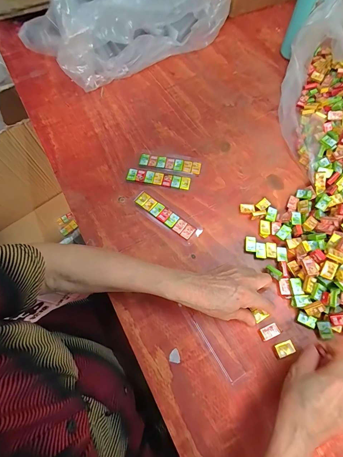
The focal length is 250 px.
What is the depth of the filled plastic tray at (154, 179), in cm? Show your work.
Opposite edges: (127, 174), (190, 184)
Actual size ~ 12.0 cm
Size in the image = sqrt((190 - 127)**2 + (184 - 174)**2) = 64 px
Depth = focal length * actual size / size in the image = 250 * 12.0 / 64 = 46.9 cm
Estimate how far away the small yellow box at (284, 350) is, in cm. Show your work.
Opposite edges: (274, 353), (294, 345)
Actual size ~ 2.9 cm
Size in the image = sqrt((294 - 274)**2 + (353 - 345)**2) = 22 px
Depth = focal length * actual size / size in the image = 250 * 2.9 / 22 = 33.0 cm
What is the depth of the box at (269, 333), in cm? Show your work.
Opposite edges: (260, 336), (278, 327)
Actual size ~ 2.8 cm
Size in the image = sqrt((278 - 260)**2 + (336 - 327)**2) = 20 px
Depth = focal length * actual size / size in the image = 250 * 2.8 / 20 = 35.0 cm
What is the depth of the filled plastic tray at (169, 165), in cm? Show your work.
Opposite edges: (139, 159), (201, 168)
Actual size ~ 12.2 cm
Size in the image = sqrt((201 - 139)**2 + (168 - 159)**2) = 63 px
Depth = focal length * actual size / size in the image = 250 * 12.2 / 63 = 48.4 cm
